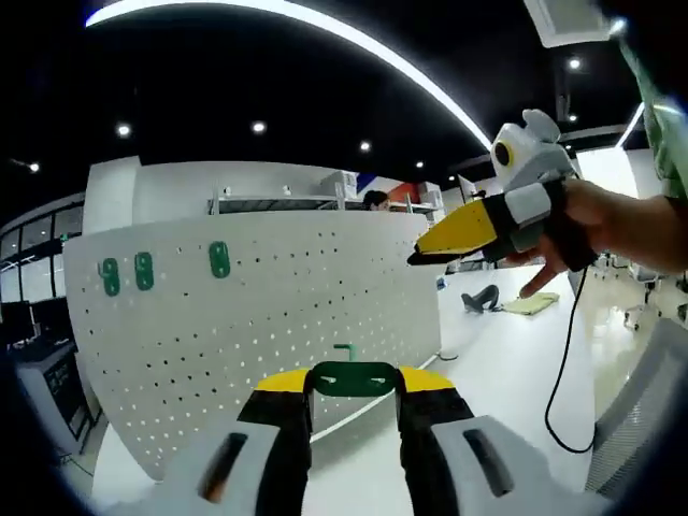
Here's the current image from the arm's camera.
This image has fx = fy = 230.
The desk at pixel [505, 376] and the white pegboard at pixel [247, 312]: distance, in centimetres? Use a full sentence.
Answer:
The direct distance between the desk at pixel [505, 376] and the white pegboard at pixel [247, 312] works out to 49.4 cm.
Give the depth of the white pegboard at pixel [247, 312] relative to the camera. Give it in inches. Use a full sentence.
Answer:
The white pegboard at pixel [247, 312] lies at roughly 10.6 in from the camera.
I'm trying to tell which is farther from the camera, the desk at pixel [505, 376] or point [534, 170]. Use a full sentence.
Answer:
Ranking the desk at pixel [505, 376] and point [534, 170] by depth, the farther comes out as the desk at pixel [505, 376].
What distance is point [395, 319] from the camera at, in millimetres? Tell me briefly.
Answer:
The camera is separated from point [395, 319] by 444 mm.
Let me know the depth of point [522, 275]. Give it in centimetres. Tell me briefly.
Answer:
The camera is separated from point [522, 275] by 117.3 cm.
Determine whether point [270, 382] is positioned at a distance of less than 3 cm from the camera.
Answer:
no
